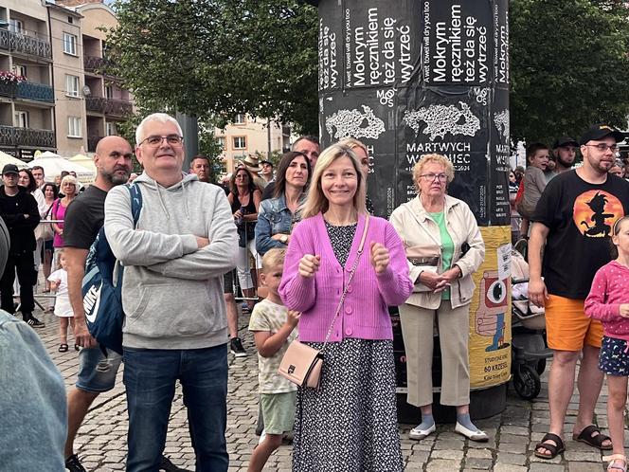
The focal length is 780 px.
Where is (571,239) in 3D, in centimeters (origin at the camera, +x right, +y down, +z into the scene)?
(173, 2, 529)

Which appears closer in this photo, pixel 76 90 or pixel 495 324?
pixel 495 324

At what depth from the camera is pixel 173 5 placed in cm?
1838

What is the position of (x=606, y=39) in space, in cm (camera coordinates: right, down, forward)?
(702, -472, 1886)

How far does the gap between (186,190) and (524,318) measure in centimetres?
376

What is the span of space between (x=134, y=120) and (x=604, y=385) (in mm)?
34689

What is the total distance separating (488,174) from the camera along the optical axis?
5.79 metres

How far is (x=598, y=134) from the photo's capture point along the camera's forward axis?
17.3 feet

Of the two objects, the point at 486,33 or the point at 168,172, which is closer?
the point at 168,172

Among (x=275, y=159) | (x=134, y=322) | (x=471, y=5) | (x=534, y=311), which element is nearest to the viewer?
(x=134, y=322)

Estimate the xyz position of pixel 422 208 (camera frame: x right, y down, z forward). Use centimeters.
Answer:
(75, -19, 545)

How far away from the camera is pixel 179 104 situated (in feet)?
62.0

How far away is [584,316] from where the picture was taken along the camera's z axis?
17.3ft

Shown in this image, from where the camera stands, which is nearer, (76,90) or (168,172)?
(168,172)

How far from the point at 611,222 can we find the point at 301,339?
8.04ft

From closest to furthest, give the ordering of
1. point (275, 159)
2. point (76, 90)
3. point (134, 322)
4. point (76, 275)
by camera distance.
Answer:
1. point (134, 322)
2. point (76, 275)
3. point (76, 90)
4. point (275, 159)

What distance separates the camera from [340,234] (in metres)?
4.04

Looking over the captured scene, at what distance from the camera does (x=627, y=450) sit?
5250 millimetres

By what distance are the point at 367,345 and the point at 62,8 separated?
5709 centimetres

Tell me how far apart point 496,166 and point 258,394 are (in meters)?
2.82

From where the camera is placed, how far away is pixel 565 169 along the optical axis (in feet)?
33.1

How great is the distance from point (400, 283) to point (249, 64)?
14233 mm

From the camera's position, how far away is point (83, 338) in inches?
178
